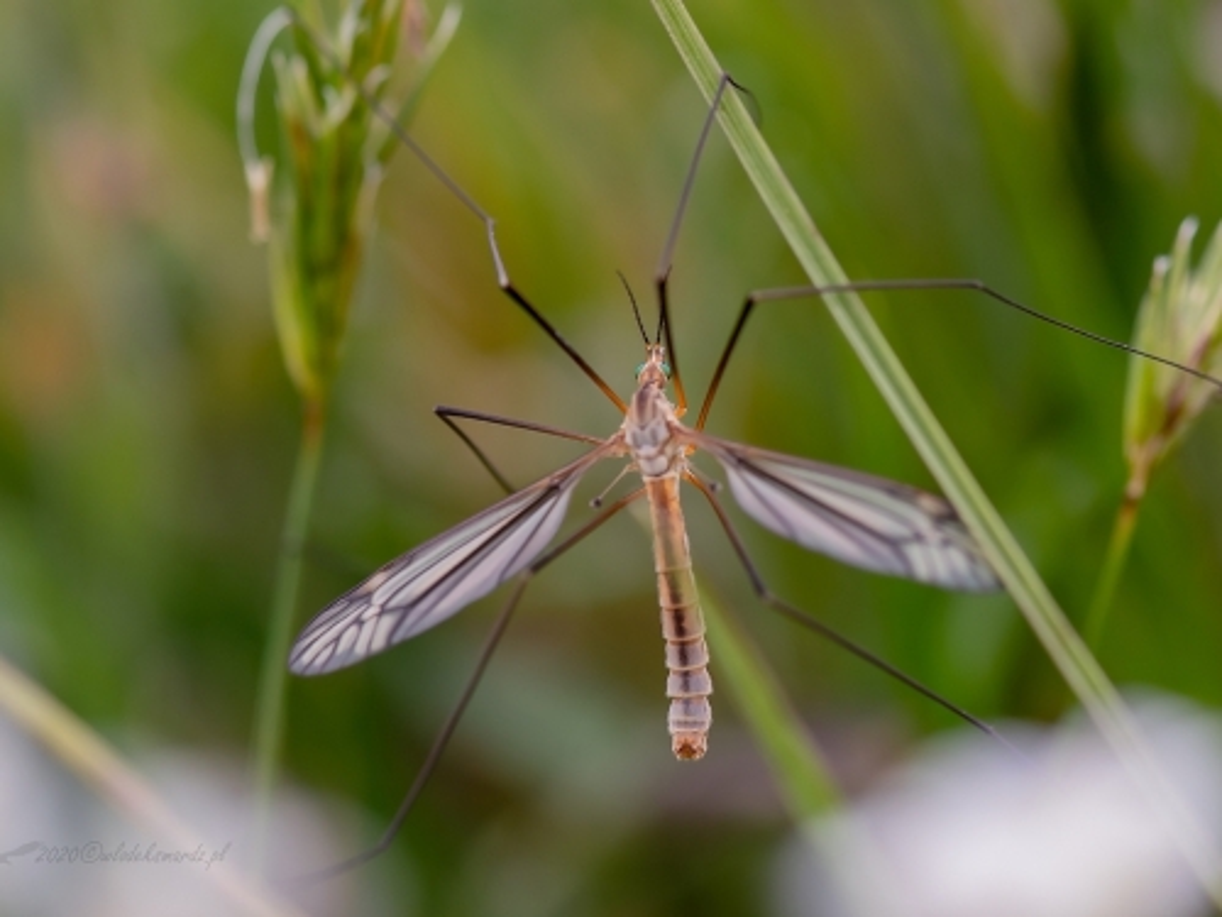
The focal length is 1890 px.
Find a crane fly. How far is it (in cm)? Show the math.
Pixel: (661, 470)
Edge pixels: (304, 632), (949, 504)
Size in pixels = √((949 − 304)² + (632 − 504)²) = 658 px
True size ≈ 3.7 cm
Depth = focal length × true size / size in pixels = 1890 × 3.7 / 658 = 10.6 cm
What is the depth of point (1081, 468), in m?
0.141
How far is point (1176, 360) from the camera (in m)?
0.102
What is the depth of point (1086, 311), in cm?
14.2
